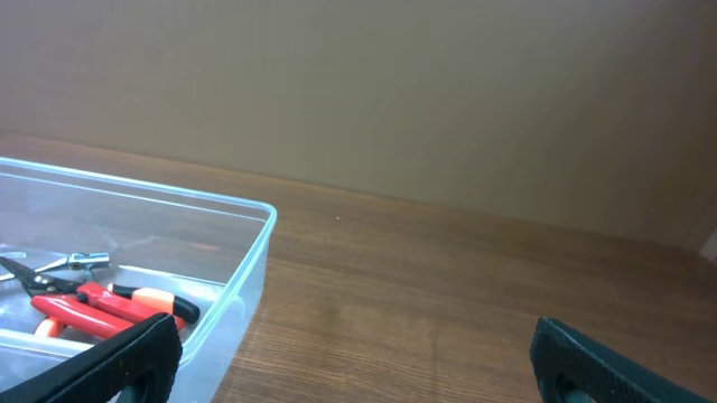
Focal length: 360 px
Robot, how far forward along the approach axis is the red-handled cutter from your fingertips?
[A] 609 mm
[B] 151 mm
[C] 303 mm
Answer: [B] 151 mm
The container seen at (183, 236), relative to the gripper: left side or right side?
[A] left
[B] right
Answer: [A] left
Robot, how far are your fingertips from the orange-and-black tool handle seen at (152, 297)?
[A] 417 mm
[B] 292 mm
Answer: [B] 292 mm
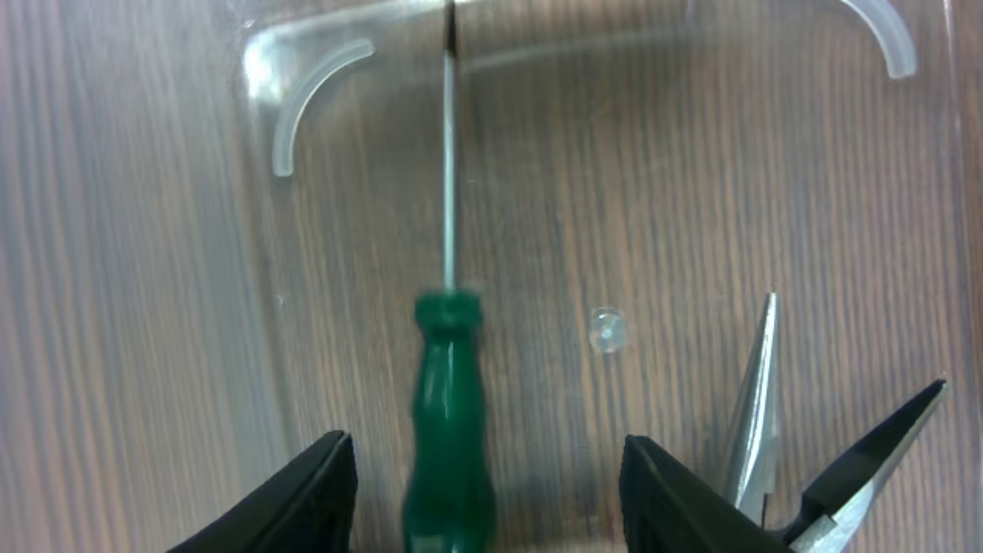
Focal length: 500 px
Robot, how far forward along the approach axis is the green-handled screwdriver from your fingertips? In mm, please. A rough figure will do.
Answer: 10 mm
